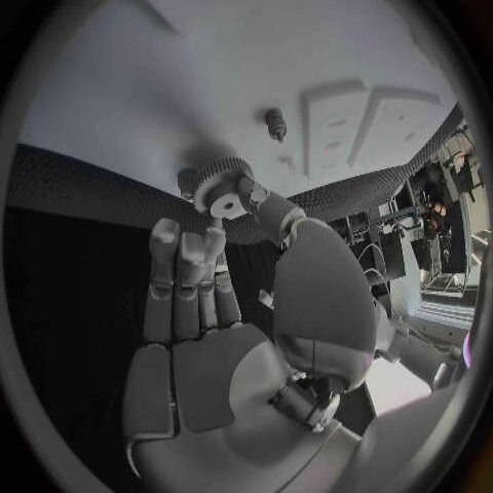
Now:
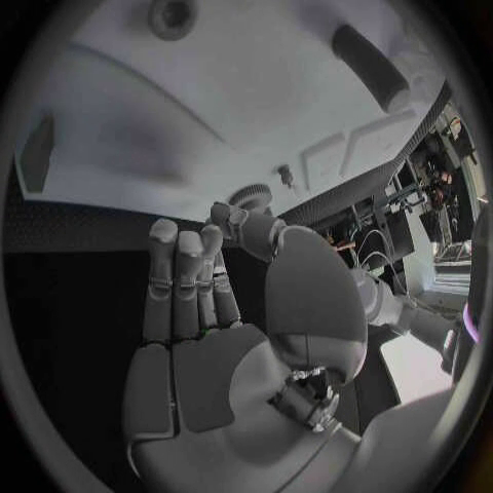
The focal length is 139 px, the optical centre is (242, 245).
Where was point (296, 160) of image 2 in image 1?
[293, 105]
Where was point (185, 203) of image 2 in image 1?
[129, 152]
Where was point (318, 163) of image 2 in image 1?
[326, 123]
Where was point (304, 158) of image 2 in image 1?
[306, 104]
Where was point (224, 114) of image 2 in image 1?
out of view
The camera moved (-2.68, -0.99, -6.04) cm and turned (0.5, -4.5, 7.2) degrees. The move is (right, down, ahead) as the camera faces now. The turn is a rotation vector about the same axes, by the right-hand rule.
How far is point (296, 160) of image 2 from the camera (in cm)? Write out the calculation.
In image 1: (293, 105)
Lens distortion: too large to triangulate
Depth: about 13.8 cm
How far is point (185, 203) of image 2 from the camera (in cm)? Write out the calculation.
In image 1: (129, 152)
Lens distortion: too large to triangulate
Depth: about 14.9 cm
